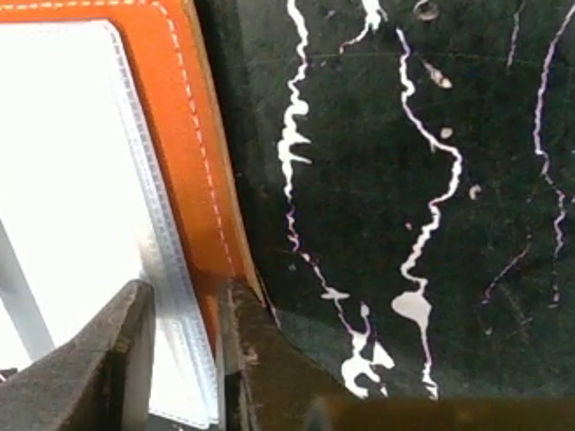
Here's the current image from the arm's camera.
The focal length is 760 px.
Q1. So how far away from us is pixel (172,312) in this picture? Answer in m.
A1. 0.159

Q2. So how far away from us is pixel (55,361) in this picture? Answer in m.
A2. 0.097

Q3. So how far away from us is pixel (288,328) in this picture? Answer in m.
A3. 0.157

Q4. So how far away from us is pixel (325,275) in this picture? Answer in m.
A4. 0.145

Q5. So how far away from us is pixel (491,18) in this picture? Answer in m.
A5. 0.107

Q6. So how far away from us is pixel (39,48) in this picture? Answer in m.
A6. 0.130

